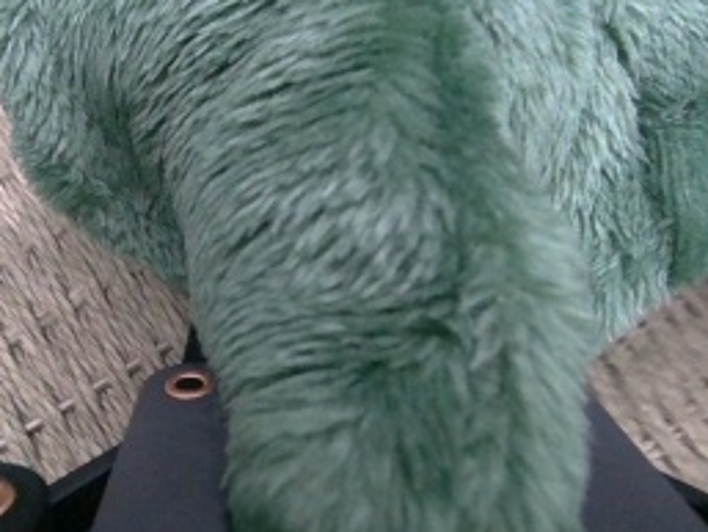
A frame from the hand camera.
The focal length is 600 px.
> What distance separates the spot at pixel (221, 505) from the camera? Measure in millimeters.
63 mm.
> Tell me the distance from the camera to the spot at pixel (376, 108). Measure in millimeters.
65 mm.
> The spot at pixel (406, 304) or the spot at pixel (37, 447): which one is farther away from the camera?
The spot at pixel (37, 447).
> Please report the distance between the lens and the spot at pixel (351, 332). Measure in millimeters.
63 mm.
